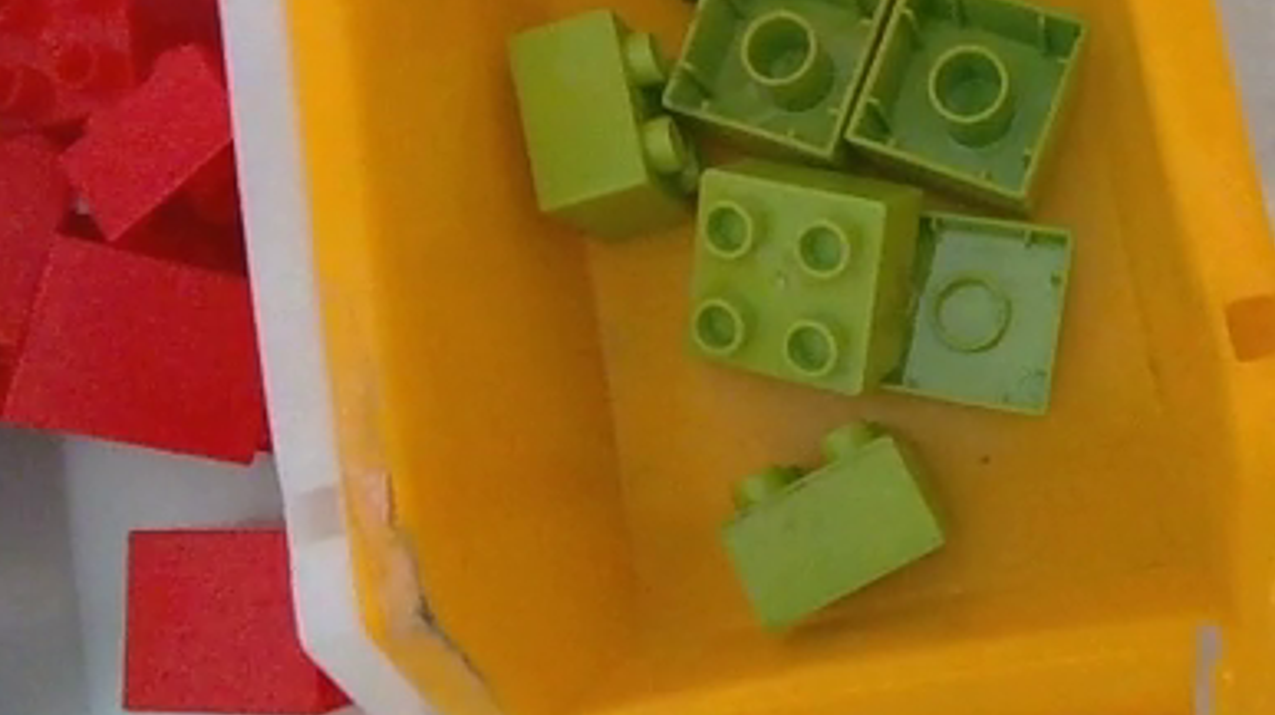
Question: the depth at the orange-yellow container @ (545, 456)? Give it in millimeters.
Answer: 209 millimeters

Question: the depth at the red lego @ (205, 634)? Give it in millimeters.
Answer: 223 millimeters

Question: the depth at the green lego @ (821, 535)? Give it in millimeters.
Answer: 201 millimeters

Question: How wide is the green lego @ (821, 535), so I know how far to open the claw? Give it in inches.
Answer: 0.8 inches

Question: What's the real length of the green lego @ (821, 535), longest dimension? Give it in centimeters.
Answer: 3.3 centimeters

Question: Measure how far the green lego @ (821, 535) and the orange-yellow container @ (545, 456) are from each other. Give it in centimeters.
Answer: 4.7 centimeters

